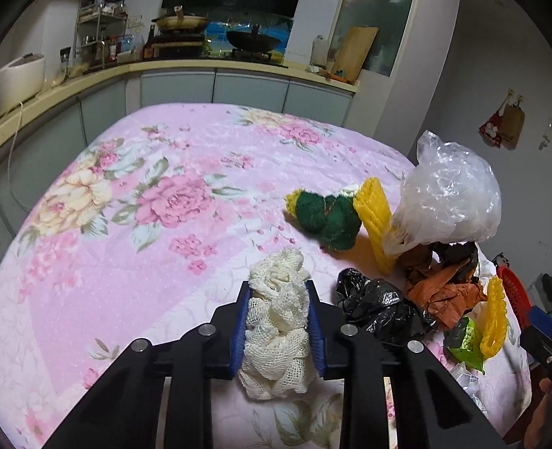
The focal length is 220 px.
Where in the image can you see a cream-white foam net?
(277, 319)

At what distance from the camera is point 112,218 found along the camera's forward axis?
161mm

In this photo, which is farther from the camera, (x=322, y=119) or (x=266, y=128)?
(x=322, y=119)

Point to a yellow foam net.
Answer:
(375, 218)

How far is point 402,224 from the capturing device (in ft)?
0.42

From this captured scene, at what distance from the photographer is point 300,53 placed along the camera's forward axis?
1258 mm

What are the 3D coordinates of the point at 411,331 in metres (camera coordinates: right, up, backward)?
(0.074, -0.057, -0.095)

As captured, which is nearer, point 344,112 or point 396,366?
point 396,366

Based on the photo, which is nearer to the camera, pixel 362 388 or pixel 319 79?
pixel 362 388

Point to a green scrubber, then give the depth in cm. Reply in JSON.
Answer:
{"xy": [326, 218], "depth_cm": 18.1}

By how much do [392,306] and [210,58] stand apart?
115.4cm

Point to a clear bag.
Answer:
(452, 203)

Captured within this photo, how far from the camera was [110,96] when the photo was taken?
59.2cm

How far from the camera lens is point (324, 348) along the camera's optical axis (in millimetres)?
69

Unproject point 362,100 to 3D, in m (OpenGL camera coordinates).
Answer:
(0.457, 0.660, -0.993)

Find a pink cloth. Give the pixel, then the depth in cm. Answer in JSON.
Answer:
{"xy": [138, 254], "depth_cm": 14.3}

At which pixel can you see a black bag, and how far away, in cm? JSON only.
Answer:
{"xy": [377, 304], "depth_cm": 10.8}

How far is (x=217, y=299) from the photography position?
0.441 feet

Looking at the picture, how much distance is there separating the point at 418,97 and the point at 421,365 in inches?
48.78

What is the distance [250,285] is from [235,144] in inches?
9.59

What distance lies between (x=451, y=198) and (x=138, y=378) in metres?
0.17

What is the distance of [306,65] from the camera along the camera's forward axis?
132.7 centimetres

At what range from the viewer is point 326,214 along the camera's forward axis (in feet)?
0.59
